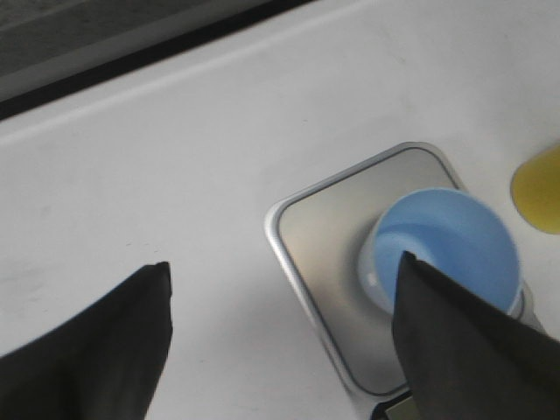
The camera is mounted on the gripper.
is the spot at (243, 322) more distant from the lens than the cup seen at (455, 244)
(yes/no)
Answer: Yes
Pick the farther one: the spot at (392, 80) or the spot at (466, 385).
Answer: The spot at (392, 80)
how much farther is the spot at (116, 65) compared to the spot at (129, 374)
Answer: About 273 millimeters
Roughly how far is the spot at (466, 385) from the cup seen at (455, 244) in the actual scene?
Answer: About 189 millimeters
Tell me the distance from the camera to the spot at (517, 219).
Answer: About 345 millimeters
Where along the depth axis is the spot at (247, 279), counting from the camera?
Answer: About 323 millimeters
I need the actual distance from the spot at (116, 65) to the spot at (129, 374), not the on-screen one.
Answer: About 325 millimeters
